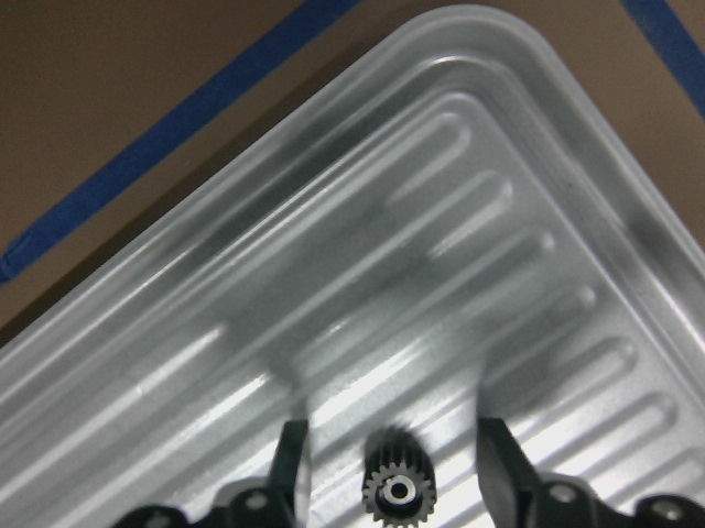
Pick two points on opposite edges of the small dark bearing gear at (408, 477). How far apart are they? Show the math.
True span ≈ 2.0 cm
Edges: (365, 477), (434, 477)
Span in pixels = 434 - 365 = 69 px
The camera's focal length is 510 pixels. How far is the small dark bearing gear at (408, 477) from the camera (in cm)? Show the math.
Depth = focal length * true span / span in pixels = 510 * 2.0 / 69 = 14.8 cm
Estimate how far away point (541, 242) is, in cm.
14.7
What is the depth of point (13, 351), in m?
0.152
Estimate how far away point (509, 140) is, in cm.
14.5
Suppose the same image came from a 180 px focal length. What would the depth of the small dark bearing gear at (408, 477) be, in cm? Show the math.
Depth = focal length * true span / span in pixels = 180 * 2.0 / 69 = 5.2 cm
